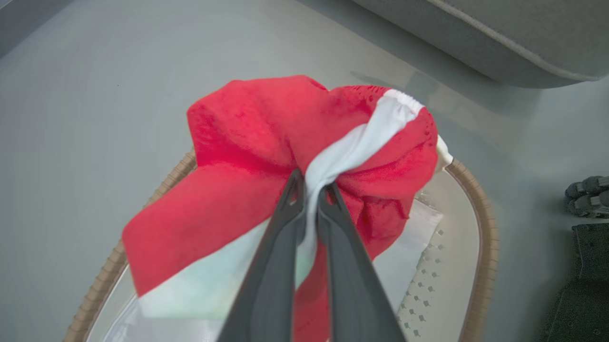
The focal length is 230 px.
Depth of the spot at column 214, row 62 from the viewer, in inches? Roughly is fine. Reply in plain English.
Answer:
In camera coordinates, the spot at column 214, row 62 has a depth of 15 in.
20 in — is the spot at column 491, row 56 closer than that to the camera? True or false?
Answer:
true
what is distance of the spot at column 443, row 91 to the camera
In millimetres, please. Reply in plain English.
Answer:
Seen from the camera, the spot at column 443, row 91 lies at a depth of 391 mm.
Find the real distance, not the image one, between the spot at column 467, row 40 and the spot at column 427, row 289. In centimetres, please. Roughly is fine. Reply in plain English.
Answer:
The distance from the spot at column 467, row 40 to the spot at column 427, row 289 is 32 cm.
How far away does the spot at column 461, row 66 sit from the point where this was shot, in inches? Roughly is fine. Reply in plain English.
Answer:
The z-distance from the camera to the spot at column 461, row 66 is 16 in.
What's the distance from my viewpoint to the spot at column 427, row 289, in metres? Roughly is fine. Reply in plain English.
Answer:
The depth of the spot at column 427, row 289 is 0.22 m.
